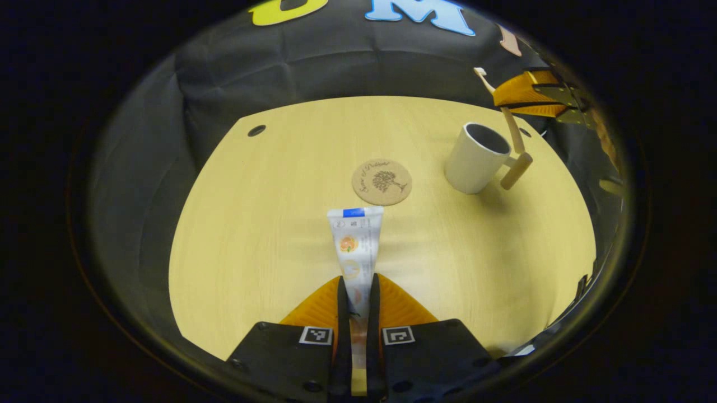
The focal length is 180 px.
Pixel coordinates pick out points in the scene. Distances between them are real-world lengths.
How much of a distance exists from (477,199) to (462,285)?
0.512ft

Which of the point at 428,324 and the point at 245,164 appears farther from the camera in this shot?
the point at 245,164

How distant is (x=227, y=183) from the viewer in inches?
11.35

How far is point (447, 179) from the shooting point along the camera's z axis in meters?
0.267

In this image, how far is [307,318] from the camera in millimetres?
79

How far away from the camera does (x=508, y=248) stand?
19.2 centimetres

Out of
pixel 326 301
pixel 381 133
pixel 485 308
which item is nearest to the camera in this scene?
pixel 326 301

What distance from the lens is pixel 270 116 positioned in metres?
0.437

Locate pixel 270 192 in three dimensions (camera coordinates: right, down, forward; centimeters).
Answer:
(-14.3, -2.3, 26.9)

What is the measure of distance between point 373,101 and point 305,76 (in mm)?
318

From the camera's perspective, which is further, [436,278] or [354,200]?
[354,200]

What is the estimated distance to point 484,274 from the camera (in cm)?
17.8

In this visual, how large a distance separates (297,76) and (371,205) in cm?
64.4

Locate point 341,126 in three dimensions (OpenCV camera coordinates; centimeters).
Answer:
(-3.7, -20.0, 36.4)

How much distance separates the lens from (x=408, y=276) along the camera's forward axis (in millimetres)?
189

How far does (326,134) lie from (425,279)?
0.349 metres

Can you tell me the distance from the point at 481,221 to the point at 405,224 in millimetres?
123

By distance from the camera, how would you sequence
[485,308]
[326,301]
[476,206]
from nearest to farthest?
[326,301], [485,308], [476,206]

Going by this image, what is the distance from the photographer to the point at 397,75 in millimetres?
482

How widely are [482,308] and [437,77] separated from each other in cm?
78.8

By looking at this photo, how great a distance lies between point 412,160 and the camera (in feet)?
0.965

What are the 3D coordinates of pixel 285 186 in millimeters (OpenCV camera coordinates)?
(-119, -34, 274)
